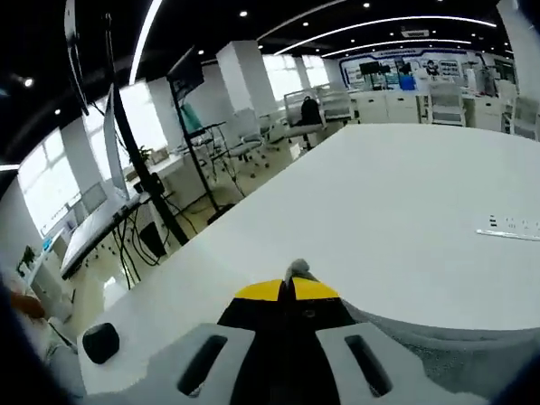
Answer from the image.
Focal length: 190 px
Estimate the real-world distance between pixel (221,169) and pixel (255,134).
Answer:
0.81 m
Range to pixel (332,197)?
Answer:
0.34 m
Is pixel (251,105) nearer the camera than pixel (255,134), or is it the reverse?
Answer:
Pixel (255,134)
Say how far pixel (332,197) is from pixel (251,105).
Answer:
3.87 m
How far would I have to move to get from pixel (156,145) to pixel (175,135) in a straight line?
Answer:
0.54 m
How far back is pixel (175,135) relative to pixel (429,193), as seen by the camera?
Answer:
3.61 m
